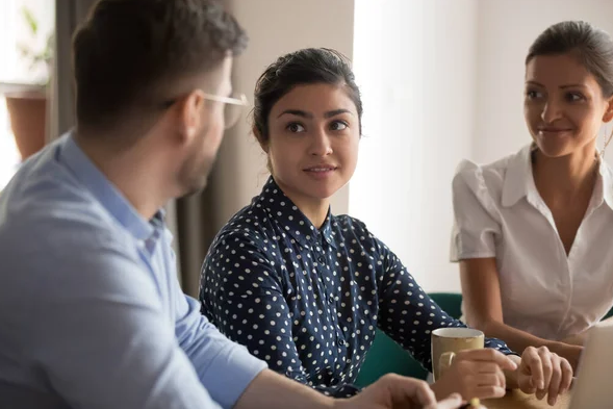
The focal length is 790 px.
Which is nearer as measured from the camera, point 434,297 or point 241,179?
point 434,297

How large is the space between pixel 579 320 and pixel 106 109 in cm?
153

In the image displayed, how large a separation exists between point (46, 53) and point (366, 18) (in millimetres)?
1168

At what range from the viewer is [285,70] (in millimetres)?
1694

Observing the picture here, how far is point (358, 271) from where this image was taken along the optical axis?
173 cm

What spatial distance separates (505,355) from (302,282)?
1.38 ft

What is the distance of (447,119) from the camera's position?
3.54 m

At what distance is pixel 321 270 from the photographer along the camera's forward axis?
166cm

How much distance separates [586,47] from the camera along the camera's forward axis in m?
2.04

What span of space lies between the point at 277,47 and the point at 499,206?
1.14 m

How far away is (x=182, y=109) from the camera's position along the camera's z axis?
1.04 m

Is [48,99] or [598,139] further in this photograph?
[598,139]

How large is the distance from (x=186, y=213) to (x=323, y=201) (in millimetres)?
1335

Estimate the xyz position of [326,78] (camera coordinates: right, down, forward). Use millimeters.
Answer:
(42, -268, 1686)

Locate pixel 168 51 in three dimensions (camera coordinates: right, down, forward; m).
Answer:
(-0.18, -0.19, 1.00)

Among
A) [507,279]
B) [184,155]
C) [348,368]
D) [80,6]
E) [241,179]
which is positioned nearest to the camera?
[184,155]

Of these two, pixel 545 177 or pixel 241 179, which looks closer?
pixel 545 177

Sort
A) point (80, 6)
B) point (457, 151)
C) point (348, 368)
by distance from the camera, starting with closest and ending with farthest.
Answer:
point (348, 368)
point (80, 6)
point (457, 151)

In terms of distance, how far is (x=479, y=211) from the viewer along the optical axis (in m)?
2.16

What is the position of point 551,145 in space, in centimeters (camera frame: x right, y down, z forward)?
(65, -16, 209)

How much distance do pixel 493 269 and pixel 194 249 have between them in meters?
1.29

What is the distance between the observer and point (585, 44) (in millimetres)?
2044

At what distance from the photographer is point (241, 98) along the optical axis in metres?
1.19
